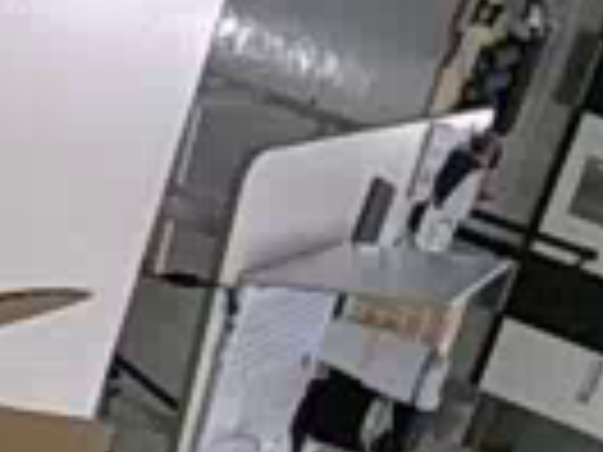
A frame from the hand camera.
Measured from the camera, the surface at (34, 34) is 0.45 meters away.
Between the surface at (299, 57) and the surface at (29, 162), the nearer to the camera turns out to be the surface at (29, 162).
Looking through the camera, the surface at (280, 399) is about 1.34 meters away.
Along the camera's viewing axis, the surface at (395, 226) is 1.64 meters out.
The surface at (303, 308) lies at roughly 1.32 meters from the camera.
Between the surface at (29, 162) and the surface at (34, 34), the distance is 0.06 meters.
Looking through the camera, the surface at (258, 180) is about 1.04 meters away.
